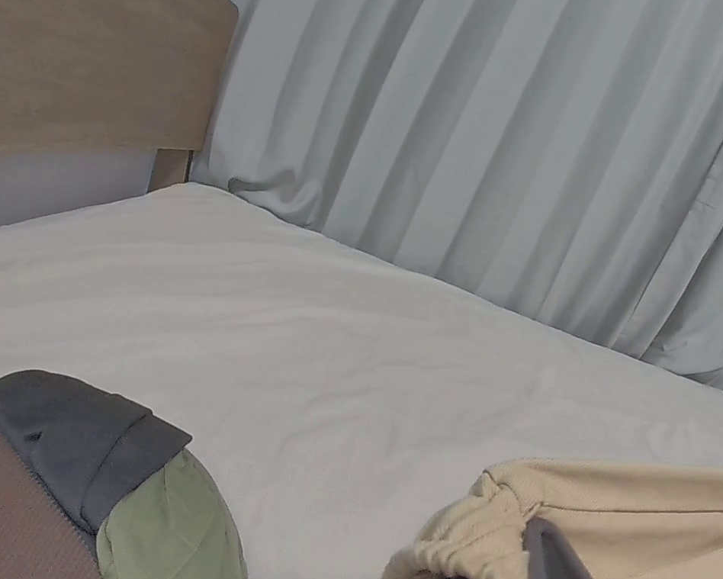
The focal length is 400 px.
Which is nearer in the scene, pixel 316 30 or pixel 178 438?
pixel 178 438

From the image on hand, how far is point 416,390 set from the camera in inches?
19.75

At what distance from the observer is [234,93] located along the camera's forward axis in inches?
39.04

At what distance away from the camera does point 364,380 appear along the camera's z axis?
48.8 cm

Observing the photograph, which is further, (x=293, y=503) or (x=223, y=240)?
(x=223, y=240)

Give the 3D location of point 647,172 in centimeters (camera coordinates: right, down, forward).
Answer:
(80.8, -37.0, 93.4)

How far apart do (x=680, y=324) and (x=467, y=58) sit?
1093mm

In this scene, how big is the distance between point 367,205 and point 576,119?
627mm

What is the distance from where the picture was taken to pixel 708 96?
2.663ft

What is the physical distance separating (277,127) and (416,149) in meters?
0.368

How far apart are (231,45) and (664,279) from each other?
4.627 feet

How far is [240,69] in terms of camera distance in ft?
3.188

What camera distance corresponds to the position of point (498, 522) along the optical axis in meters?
0.069

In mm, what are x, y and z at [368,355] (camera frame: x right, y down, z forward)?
(8, 90, 557)

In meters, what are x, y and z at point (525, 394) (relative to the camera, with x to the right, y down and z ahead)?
(0.255, 0.171, 0.583)

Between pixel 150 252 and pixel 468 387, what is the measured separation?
1.701 feet

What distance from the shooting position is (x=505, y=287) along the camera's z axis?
1111mm

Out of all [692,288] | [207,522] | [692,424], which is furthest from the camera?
[692,288]

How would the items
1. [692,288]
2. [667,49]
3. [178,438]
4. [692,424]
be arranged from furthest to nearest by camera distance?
[692,288], [667,49], [692,424], [178,438]

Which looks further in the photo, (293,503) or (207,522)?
(293,503)

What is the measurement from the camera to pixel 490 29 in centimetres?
89.2

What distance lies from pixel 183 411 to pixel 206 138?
2.980 ft

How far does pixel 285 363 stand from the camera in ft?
1.546
